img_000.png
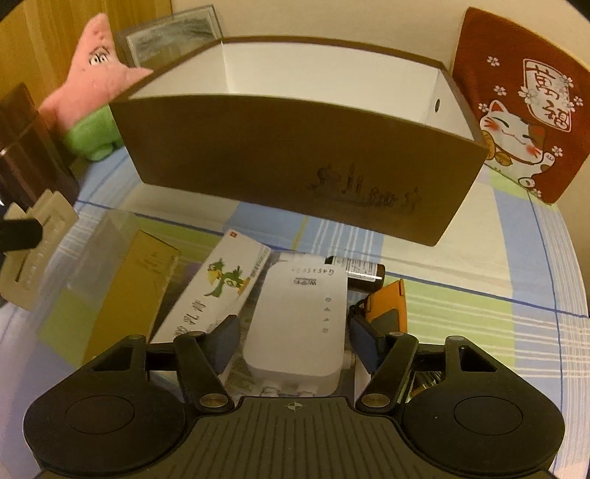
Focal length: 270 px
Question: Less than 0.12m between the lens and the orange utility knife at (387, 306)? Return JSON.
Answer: {"answer": false}

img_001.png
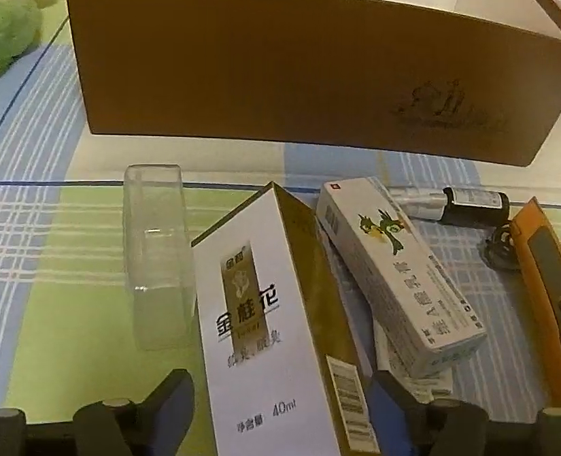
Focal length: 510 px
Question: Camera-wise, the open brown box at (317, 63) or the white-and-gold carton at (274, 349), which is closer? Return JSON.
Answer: {"answer": "white-and-gold carton"}

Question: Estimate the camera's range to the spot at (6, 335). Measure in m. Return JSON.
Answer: {"answer_m": 0.242}

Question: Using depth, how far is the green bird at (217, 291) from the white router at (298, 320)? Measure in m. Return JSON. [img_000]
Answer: {"answer_m": 0.058}

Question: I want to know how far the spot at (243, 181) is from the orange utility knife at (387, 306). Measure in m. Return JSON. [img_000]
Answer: {"answer_m": 0.167}

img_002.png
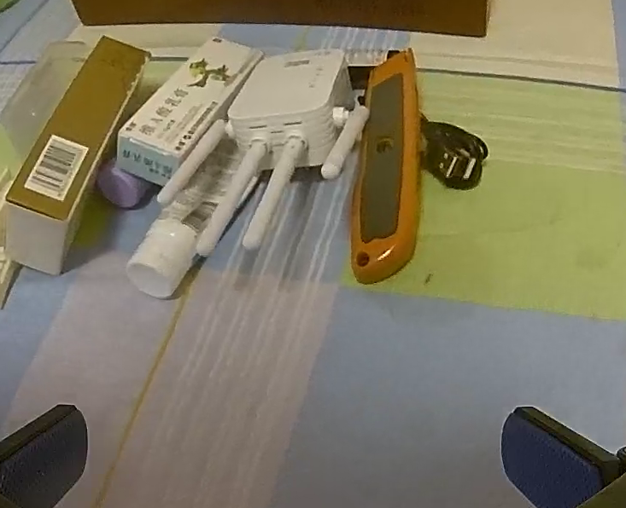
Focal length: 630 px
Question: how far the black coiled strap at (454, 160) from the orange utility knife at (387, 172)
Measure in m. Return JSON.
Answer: {"answer_m": 0.037}

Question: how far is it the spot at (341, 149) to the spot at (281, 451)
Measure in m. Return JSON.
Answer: {"answer_m": 0.154}

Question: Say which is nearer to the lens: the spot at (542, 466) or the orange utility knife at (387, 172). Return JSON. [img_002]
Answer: {"answer": "spot at (542, 466)"}

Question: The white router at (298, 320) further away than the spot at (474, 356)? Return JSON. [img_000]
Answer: {"answer": true}

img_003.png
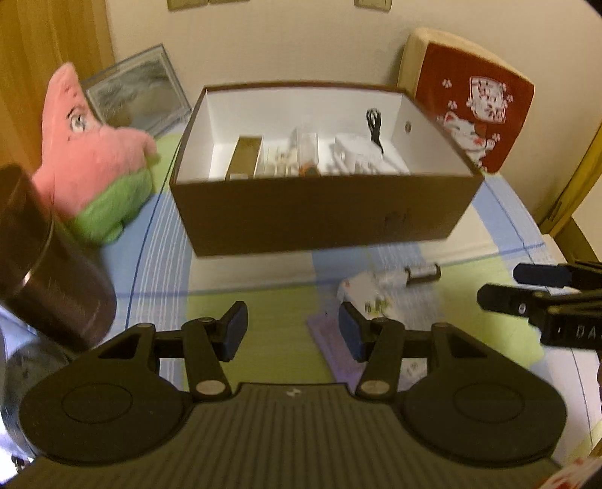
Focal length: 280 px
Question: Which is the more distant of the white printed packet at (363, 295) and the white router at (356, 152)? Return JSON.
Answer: {"answer": "white router"}

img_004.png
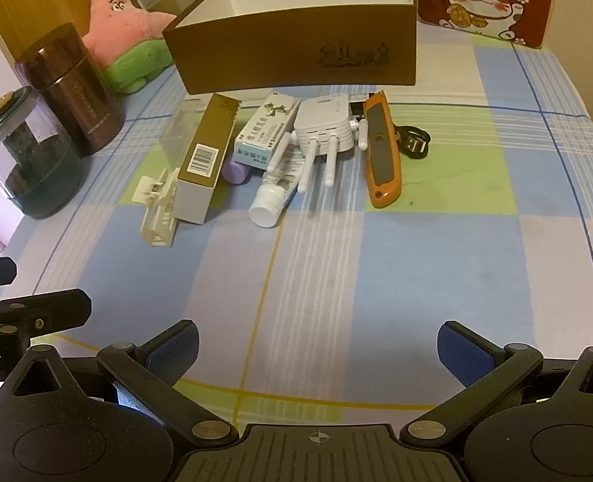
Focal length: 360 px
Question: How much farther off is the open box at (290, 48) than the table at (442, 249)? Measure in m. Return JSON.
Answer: {"answer_m": 0.130}

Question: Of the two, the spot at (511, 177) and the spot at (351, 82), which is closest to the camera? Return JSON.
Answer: {"answer": "spot at (511, 177)"}

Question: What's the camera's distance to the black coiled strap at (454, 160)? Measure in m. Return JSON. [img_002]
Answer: {"answer_m": 0.325}

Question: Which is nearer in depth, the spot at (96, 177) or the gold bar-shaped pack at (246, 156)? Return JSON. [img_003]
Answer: {"answer": "spot at (96, 177)"}

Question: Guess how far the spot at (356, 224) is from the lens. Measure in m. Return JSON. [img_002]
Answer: {"answer_m": 0.317}

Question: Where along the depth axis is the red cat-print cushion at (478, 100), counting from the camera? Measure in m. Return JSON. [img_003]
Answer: {"answer_m": 0.368}

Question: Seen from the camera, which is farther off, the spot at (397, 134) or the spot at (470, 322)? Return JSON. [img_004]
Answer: {"answer": "spot at (397, 134)"}

